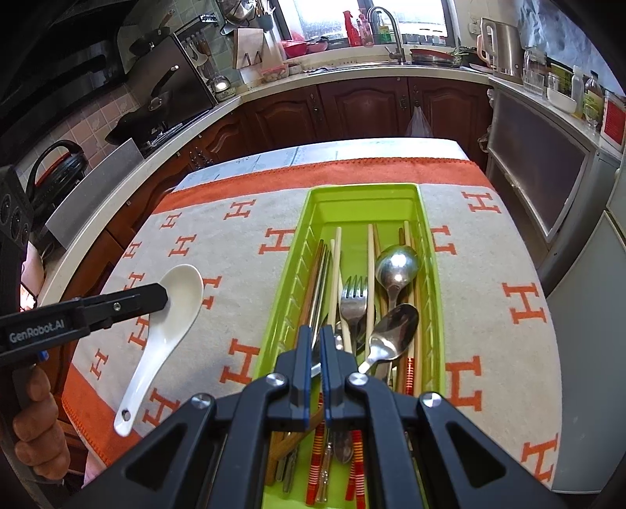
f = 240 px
is the spot at pixel (157, 421) nearer to camera compared to the spot at pixel (213, 450) Nope.
The spot at pixel (416, 134) — depth? Say it as you would aloud. Eighty-one centimetres.
Camera-wise, the spot at pixel (396, 378) or the spot at pixel (224, 75), which is closer? The spot at pixel (396, 378).
For the green tray at (430, 251) and the spot at pixel (337, 354), whose distance to the camera is larger? The green tray at (430, 251).
What's the depth to the spot at pixel (322, 156)? Say it as you would aloud. Forty-one centimetres.
How far does the green tray at (430, 251) sit from the spot at pixel (213, 450)? Say it as you would aloud. Eighteen centimetres.
